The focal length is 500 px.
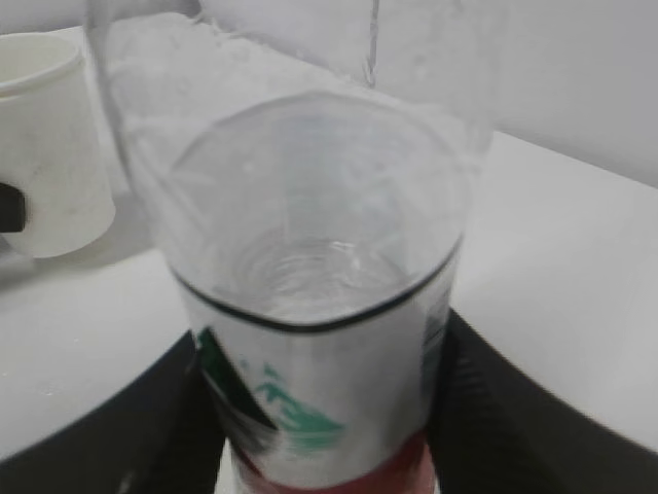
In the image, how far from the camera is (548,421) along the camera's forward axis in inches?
2.84

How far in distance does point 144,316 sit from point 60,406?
50mm

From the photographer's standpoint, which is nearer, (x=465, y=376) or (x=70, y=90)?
(x=465, y=376)

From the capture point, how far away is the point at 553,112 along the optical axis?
33.1 centimetres

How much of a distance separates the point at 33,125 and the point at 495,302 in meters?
0.219

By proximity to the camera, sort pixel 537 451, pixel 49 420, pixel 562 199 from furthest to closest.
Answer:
pixel 562 199 > pixel 49 420 > pixel 537 451

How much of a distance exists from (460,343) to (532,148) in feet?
0.954

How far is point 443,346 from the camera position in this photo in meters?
0.099

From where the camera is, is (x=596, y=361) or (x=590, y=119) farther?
(x=590, y=119)

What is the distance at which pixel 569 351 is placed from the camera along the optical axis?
0.667 feet

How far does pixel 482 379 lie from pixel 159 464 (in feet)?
0.167

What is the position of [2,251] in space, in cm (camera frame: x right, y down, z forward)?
(-17.4, 1.2, 27.0)

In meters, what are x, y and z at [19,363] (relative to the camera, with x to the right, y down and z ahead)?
(-0.126, 0.055, 0.206)

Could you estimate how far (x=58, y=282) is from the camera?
0.248m

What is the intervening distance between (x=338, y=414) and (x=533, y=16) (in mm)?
310

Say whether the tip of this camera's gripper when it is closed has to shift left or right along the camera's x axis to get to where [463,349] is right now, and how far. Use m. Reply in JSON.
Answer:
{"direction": "right", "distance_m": 0.026}

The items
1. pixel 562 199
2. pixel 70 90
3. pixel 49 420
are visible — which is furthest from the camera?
pixel 562 199

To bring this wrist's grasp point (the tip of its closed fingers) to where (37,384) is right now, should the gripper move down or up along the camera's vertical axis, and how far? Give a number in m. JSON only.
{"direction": "down", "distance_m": 0.035}

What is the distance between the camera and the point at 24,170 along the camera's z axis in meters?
0.226

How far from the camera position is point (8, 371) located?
20.3 centimetres

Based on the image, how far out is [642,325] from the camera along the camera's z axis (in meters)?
0.214

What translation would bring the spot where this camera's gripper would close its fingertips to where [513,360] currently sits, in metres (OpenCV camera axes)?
(0.073, 0.027, 0.079)

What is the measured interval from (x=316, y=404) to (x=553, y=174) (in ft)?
0.950

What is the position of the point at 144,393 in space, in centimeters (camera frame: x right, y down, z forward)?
(-2.9, 2.6, 8.0)

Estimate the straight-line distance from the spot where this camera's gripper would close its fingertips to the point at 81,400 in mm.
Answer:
122

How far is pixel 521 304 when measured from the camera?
0.226 meters

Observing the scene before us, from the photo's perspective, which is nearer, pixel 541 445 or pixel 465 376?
pixel 541 445
